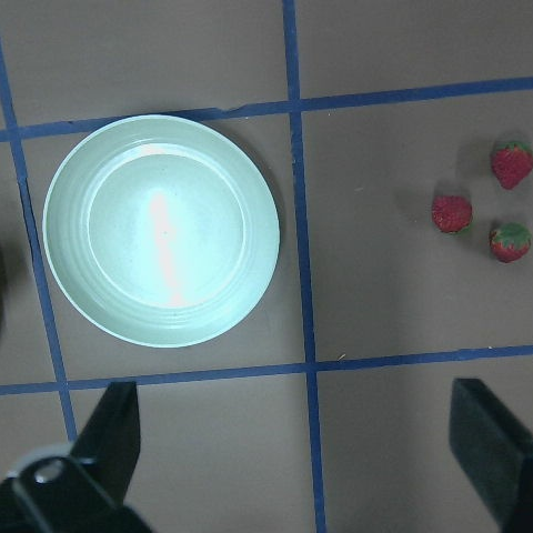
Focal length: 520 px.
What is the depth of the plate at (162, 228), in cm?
42.8
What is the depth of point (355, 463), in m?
0.516
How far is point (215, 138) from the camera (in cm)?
41.5
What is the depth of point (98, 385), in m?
0.496
